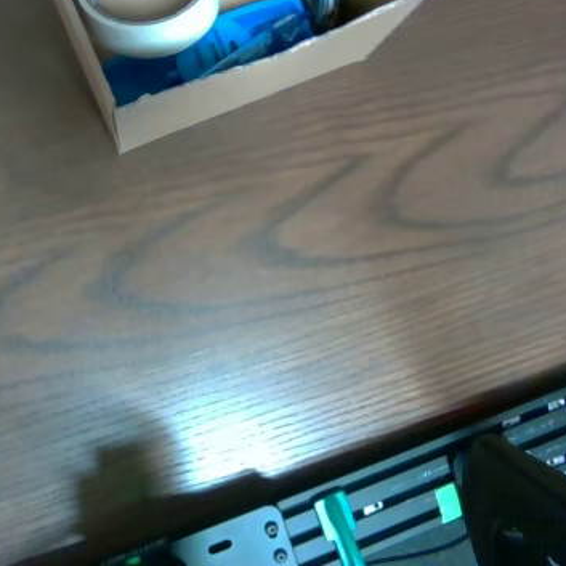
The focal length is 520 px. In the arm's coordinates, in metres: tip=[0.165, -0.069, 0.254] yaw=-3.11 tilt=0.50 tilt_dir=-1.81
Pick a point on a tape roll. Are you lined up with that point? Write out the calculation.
Tape roll: pixel (145, 39)
Spot straight below the gripper: (160, 339)
Error right in the picture ≈ -0.013 m
Error up in the picture ≈ 0.185 m
Picture right, in the arm's axes = (cos(yaw), sin(yaw)) = (cos(-3.11), sin(-3.11)) = (-1.000, -0.032)
Picture up, in the arm's axes = (-sin(yaw), cos(yaw)) = (0.032, -1.000)
Move = error right · picture right + error up · picture up = -0.013 · (-1.000, -0.032) + 0.185 · (0.032, -1.000) = (0.019, -0.185) m
Goal = tip + move = (0.165, -0.069) + (0.019, -0.185) = (0.184, -0.254) m
Length of the move = √(0.019² + (-0.185)²) = 0.186 m
Lined up (within 0.02 m)? 0.186 ≥ 0.02, so no
